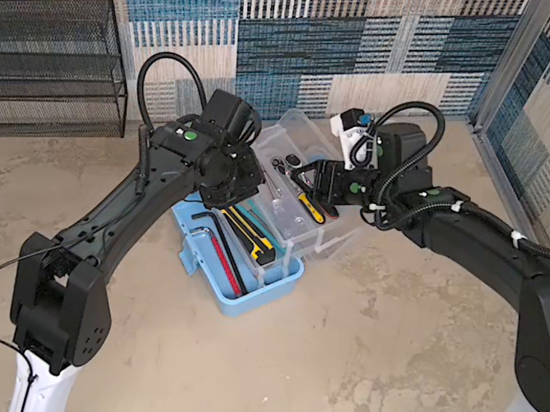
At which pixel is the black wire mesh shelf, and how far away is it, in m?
(14, 55), 1.126 m
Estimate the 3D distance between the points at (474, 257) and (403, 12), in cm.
63.2
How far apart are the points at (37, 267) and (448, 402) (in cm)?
67.8
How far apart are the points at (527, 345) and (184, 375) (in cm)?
51.9
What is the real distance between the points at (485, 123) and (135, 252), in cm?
84.9
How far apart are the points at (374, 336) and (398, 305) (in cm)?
7.4
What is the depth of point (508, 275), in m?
0.55
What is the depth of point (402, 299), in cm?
96.3
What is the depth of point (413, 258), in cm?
102.1
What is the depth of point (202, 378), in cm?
88.1
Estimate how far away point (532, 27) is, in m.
1.07
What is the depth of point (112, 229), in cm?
58.0
